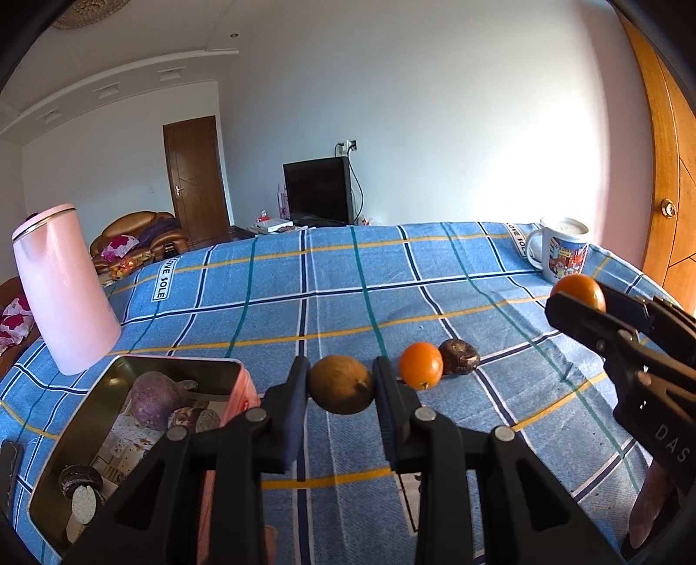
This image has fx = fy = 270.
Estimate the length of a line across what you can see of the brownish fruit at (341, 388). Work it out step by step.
True size ≈ 2.5 cm
Edges: (341, 354), (341, 415)
Size in the image = 415 - 354 = 61 px
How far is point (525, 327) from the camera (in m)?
0.244
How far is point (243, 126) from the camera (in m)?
2.702
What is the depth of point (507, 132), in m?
0.828
